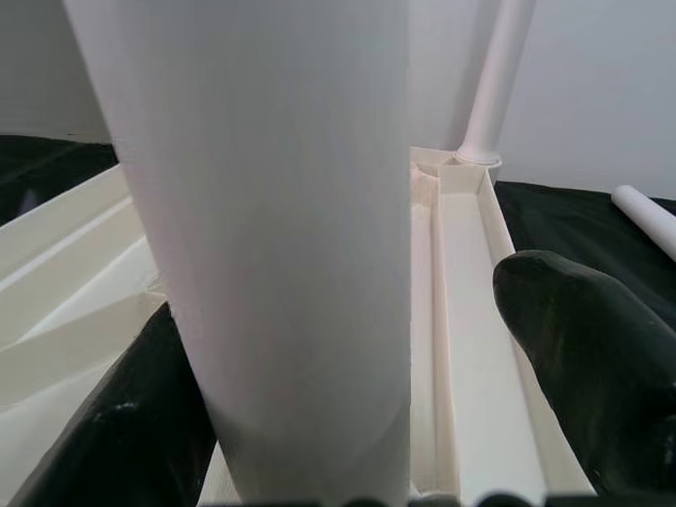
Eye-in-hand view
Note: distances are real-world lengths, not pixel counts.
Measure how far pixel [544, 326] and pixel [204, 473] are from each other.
I get 6.4cm.
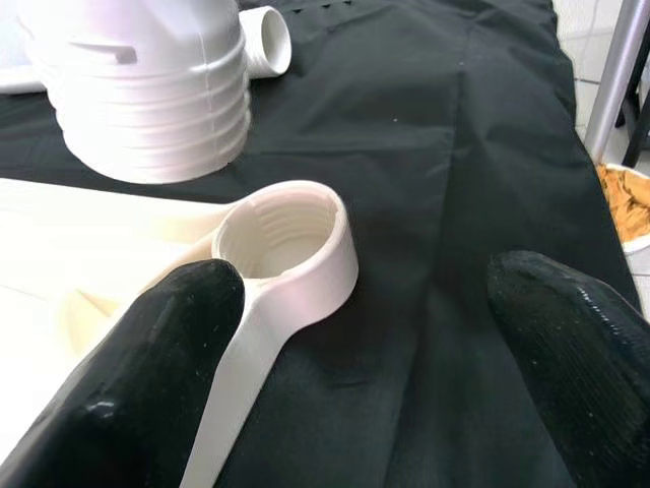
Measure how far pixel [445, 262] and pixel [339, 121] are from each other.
I get 14.0cm.
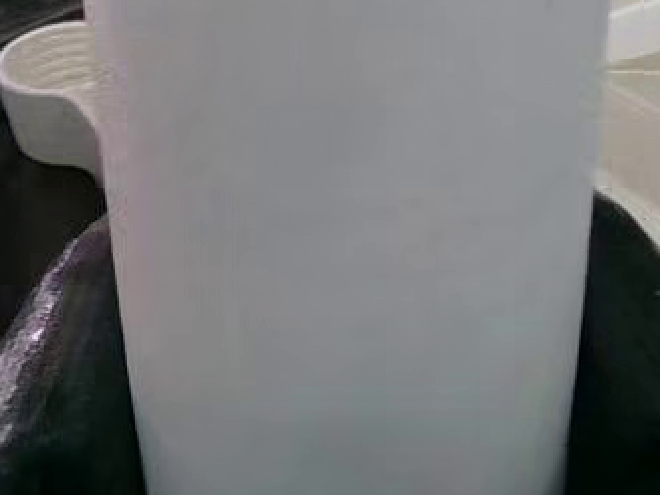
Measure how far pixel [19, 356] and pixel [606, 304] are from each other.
I get 4.6cm.
